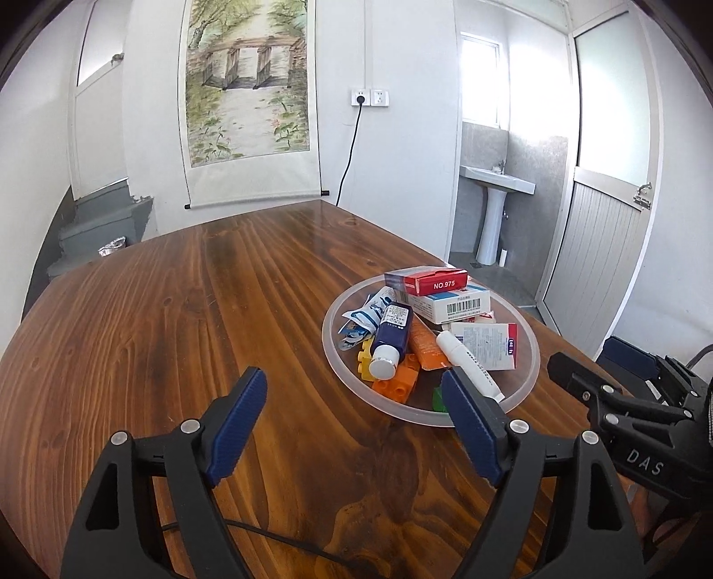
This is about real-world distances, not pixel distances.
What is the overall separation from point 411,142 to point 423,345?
1165mm

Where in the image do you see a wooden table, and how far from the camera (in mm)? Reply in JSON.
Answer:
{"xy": [186, 321], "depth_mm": 320}

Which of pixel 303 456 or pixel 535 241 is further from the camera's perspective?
pixel 535 241

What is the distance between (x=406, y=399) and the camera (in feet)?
0.68

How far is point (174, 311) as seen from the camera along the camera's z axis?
33.8 centimetres

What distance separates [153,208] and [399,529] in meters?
1.74

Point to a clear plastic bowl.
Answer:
(526, 383)

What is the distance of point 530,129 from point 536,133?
101 mm

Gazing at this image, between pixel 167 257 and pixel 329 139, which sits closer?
pixel 167 257

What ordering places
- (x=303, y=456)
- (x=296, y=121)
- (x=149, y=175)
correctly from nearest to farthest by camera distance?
1. (x=303, y=456)
2. (x=296, y=121)
3. (x=149, y=175)

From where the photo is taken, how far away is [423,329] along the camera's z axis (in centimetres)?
25.7

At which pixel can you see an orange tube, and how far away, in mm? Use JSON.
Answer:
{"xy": [426, 345], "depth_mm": 234}

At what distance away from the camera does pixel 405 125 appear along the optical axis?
105.4cm

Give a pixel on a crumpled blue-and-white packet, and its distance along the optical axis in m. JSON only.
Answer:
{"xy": [361, 319], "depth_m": 0.258}

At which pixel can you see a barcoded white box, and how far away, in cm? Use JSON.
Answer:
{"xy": [455, 305], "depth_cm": 23.7}

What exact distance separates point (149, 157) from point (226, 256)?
1.26 metres

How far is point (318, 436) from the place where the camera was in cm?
19.9

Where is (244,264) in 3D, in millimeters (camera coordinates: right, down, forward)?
(-189, -58, 455)

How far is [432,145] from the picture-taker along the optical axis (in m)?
1.10

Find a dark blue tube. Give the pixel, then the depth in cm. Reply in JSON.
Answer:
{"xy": [392, 334], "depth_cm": 22.0}

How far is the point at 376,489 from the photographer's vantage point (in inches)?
6.30

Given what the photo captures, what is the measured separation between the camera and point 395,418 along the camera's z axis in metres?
0.21

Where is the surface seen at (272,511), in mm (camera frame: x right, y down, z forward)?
(-55, 149, 142)
